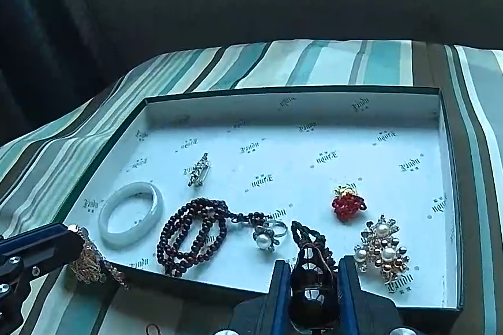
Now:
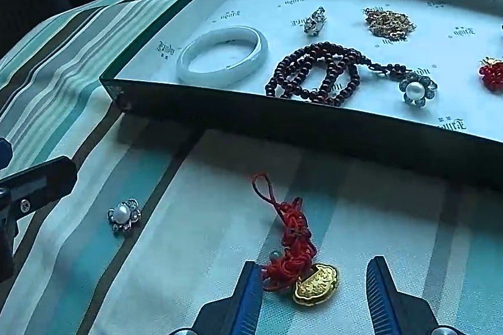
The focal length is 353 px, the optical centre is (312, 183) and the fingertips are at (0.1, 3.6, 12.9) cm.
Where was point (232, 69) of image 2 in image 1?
[137, 226]
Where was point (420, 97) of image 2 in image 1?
[268, 246]
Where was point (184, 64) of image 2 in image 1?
[103, 222]
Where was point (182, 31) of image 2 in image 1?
[104, 181]
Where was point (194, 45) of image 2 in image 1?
[111, 201]
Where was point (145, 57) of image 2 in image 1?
[77, 212]
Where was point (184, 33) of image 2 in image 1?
[106, 184]
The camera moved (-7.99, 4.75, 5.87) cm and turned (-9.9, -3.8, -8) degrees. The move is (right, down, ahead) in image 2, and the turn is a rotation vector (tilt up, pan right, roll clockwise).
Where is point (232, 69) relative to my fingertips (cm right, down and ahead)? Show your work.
Match in image 1: (137, 226)
Lens distortion: too large to triangulate
Depth by eye ≈ 22.2 cm
Right of the camera ≈ -5.3 cm
Down from the camera ≈ -7.6 cm
Offset = (right, down, depth) − fingertips = (-5.3, -7.6, 22.2) − (0.1, 3.6, 12.9) = (-5.4, -11.2, 9.3) cm
Is that point where the fingertips would close? no
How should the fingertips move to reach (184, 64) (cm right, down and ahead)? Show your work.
Match in image 1: (103, 222)
Lens distortion: too large to triangulate
Depth by eye ≈ 23.7 cm
Right of the camera ≈ -9.4 cm
Down from the camera ≈ -8.7 cm
Offset = (right, down, depth) − fingertips = (-9.4, -8.7, 23.7) − (0.1, 3.6, 12.9) = (-9.5, -12.3, 10.8) cm
Is that point where the fingertips would close? no
